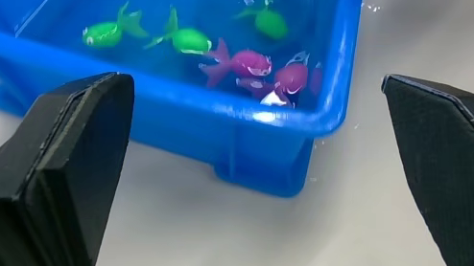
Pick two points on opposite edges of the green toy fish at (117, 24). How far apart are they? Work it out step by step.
True size ≈ 3.4 cm
Edges: (83, 35), (140, 18)
Apparent size = √((140 − 83)² + (35 − 18)²) = 59 px
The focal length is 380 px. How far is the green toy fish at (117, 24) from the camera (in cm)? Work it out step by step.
Depth = focal length × true size ÷ apparent size = 380 × 3.4 ÷ 59 = 21.9 cm
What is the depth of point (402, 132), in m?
0.090
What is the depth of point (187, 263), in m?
0.169
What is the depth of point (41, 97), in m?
0.072
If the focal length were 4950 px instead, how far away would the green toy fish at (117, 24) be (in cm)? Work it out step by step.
Depth = focal length × true size ÷ apparent size = 4950 × 3.4 ÷ 59 = 285.3 cm
